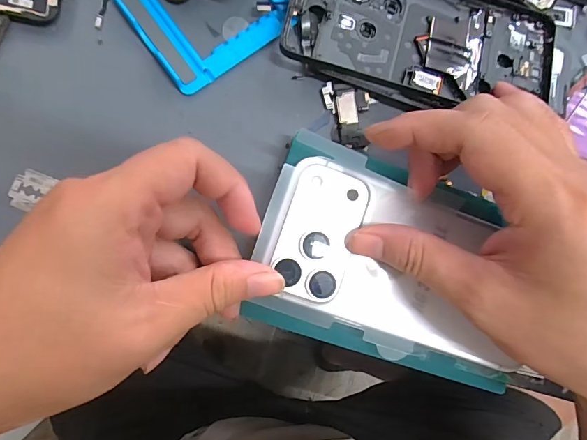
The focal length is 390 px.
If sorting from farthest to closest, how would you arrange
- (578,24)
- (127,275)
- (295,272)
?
1. (578,24)
2. (295,272)
3. (127,275)

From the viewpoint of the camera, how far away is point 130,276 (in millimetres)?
155

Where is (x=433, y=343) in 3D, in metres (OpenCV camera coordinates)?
(0.078, 0.069, 0.215)

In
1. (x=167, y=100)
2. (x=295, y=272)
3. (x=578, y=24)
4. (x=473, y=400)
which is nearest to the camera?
(x=295, y=272)

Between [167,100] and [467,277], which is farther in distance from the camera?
[167,100]

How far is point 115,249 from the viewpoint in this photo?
0.481 ft

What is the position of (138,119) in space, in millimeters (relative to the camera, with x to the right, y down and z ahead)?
(-87, -56, 224)

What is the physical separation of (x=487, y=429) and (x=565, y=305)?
17.31 inches

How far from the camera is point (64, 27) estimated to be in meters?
0.217

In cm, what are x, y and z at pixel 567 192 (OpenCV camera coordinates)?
(10.2, -1.0, 14.4)

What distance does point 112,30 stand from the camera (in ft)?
0.726

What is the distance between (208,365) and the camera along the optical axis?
0.485m

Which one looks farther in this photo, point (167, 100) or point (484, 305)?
point (167, 100)

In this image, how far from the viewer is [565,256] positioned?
0.466ft

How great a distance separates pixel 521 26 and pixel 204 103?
7.97 inches

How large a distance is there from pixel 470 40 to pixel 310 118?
10.9cm

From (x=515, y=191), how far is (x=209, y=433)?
36.1 cm

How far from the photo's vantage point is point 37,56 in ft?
0.701

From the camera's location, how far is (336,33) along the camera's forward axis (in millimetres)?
232

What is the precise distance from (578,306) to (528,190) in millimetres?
47

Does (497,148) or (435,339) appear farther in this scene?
(435,339)

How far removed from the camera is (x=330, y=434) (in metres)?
0.397

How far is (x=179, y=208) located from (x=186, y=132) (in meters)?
0.061
